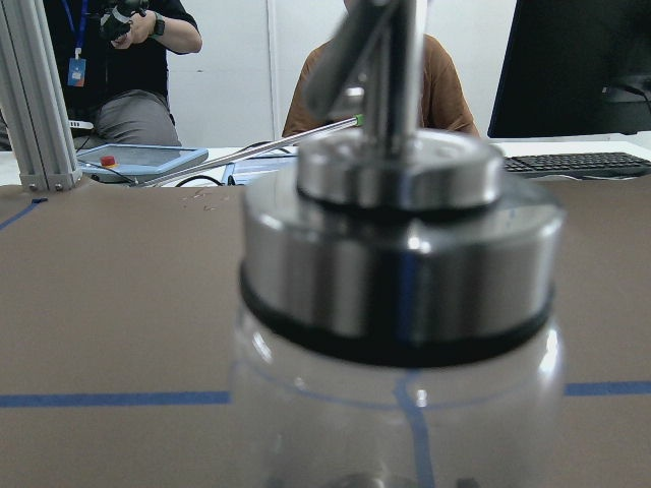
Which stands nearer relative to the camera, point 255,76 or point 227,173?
point 227,173

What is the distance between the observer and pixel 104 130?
4.778 ft

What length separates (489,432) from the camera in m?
0.241

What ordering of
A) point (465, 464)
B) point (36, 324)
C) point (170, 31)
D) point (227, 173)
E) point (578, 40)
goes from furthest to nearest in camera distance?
point (170, 31)
point (227, 173)
point (578, 40)
point (36, 324)
point (465, 464)

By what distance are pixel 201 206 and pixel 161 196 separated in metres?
0.073

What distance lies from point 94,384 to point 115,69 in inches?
59.37

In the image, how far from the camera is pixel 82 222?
516mm

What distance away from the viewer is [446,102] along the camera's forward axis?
4.850ft

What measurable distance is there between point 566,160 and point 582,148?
0.169 m

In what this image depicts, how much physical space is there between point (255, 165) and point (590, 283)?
757 mm

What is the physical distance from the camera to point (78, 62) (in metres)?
1.492

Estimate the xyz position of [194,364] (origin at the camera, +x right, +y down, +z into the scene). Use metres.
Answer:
(-0.082, 0.076, 0.294)

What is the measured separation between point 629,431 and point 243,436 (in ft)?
0.651

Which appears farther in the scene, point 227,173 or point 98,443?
point 227,173

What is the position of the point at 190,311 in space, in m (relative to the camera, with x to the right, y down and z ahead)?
(-0.101, 0.051, 0.349)

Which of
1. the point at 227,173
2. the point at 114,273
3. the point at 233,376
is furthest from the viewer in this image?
the point at 227,173

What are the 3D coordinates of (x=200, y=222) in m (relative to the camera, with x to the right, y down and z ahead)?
(-0.138, -0.022, 0.514)

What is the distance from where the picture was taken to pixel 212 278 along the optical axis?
0.397 meters

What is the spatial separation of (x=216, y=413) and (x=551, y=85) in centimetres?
68.2

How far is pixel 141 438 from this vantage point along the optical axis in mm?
240

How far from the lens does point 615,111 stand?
2.476 feet

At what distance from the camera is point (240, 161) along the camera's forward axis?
41.26 inches

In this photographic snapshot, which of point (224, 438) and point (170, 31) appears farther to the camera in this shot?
point (170, 31)
